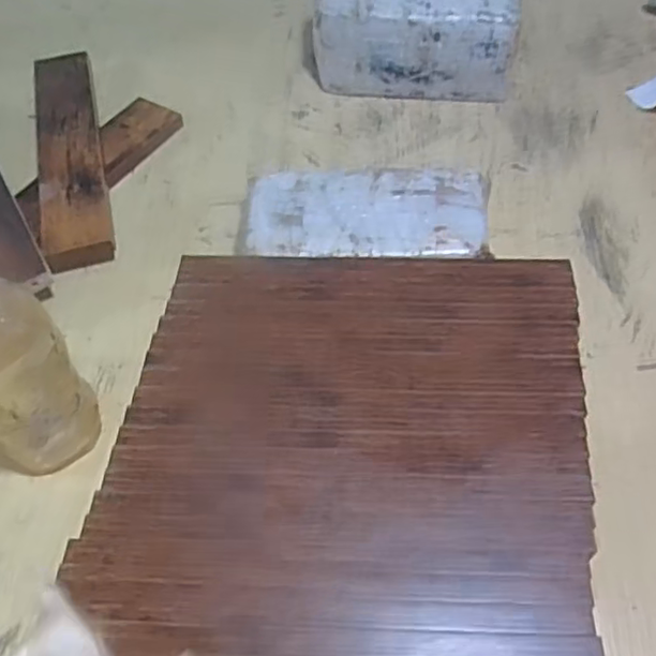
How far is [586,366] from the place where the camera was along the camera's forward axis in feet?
1.815

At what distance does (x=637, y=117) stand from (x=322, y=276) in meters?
0.444

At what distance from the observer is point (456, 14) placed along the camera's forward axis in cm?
67.6

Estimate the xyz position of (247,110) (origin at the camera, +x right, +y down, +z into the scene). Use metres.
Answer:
(-0.090, -0.241, 0.745)

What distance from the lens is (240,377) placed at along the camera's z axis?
18.71 inches

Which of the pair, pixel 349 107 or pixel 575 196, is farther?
pixel 349 107

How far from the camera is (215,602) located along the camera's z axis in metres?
0.393

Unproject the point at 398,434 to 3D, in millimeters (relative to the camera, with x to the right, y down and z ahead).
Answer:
(47, 71, 454)

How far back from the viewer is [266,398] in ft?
1.527

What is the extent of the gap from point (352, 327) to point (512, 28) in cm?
39.4

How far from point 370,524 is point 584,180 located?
0.439 meters

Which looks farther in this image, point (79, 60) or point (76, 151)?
point (79, 60)

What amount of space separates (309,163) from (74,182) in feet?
0.758

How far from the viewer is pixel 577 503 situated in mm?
419

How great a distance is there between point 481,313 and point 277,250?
0.173m

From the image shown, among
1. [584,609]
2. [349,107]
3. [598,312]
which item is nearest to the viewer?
[584,609]

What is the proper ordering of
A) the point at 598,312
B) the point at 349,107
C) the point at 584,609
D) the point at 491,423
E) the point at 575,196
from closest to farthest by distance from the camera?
the point at 584,609
the point at 491,423
the point at 598,312
the point at 575,196
the point at 349,107

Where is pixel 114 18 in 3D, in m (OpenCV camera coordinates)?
(-0.276, -0.399, 0.867)

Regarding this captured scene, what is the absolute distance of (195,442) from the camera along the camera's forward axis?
1.493ft

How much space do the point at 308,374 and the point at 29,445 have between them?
7.73 inches

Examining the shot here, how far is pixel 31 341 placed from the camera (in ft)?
1.389

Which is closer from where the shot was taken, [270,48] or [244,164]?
[244,164]

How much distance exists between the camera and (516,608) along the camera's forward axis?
1.260ft
